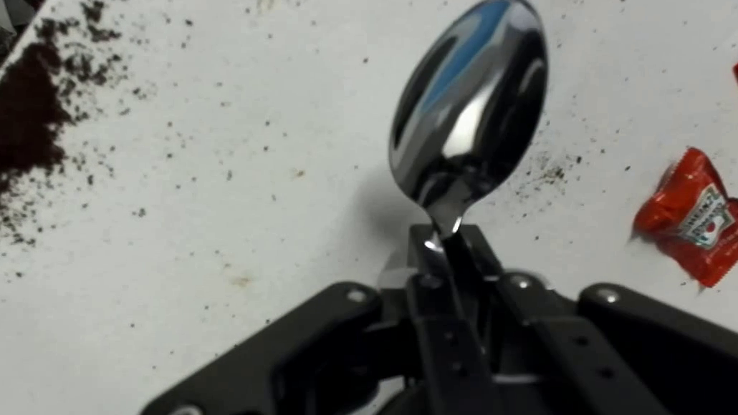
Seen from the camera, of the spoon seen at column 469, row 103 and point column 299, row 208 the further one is point column 299, row 208.
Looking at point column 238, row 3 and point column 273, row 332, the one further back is point column 238, row 3.
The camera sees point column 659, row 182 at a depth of 22.3 cm.
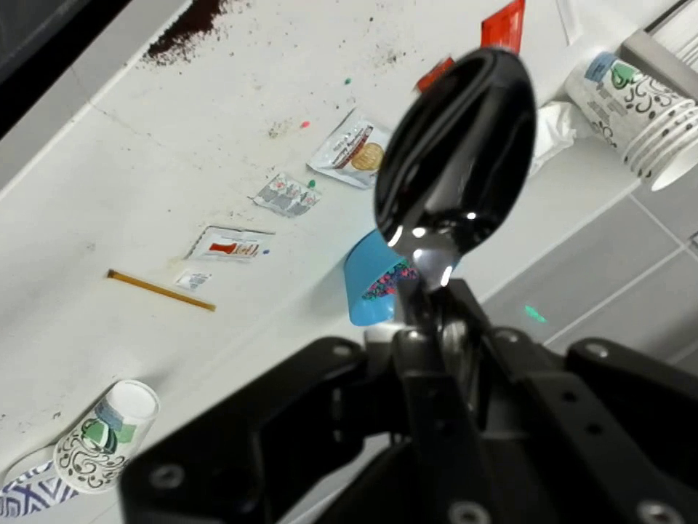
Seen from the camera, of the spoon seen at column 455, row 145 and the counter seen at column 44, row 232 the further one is the counter.
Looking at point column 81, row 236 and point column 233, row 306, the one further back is point column 233, row 306.
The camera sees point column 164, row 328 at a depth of 57.1 cm.
